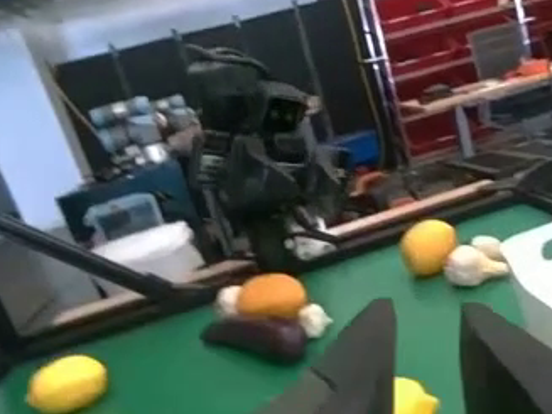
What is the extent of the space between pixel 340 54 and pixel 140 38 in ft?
4.692

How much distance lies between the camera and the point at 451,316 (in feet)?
1.625

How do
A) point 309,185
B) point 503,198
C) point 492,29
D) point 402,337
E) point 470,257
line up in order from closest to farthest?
point 402,337 < point 470,257 < point 309,185 < point 503,198 < point 492,29

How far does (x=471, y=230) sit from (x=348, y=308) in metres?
0.224

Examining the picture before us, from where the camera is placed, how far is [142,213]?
2.886 metres

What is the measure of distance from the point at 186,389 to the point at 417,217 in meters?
0.415

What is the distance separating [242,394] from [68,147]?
4068mm

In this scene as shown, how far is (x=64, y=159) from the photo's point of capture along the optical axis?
14.009 ft

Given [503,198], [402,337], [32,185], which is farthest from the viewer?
[32,185]

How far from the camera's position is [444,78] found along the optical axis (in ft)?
12.185

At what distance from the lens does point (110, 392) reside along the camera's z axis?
58.6 centimetres

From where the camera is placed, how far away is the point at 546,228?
16.45 inches

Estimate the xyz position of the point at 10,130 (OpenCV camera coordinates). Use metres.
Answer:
(-1.835, -0.531, 4.299)

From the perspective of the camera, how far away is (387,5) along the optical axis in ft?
12.239

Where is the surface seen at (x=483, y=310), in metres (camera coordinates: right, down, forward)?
(0.038, 0.019, 0.095)

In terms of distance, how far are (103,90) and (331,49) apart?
1673 mm

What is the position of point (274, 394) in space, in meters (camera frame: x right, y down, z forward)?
(0.000, 0.161, 0.472)

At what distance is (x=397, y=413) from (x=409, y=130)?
3.561 metres

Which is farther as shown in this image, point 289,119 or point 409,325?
point 289,119

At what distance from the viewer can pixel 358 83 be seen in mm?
3936

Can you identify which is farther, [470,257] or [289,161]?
[289,161]

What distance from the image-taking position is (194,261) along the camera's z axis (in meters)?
2.428

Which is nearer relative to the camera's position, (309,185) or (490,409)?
(490,409)
